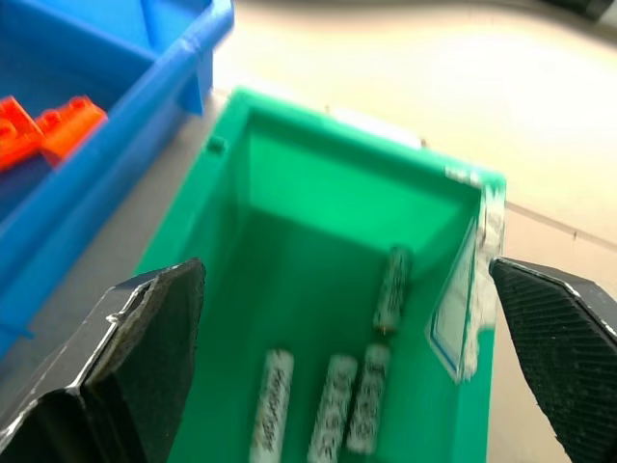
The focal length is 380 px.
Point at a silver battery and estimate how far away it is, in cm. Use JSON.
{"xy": [367, 409], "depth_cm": 17.7}
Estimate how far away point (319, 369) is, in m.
0.19
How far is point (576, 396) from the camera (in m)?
0.07
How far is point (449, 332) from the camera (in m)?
0.14
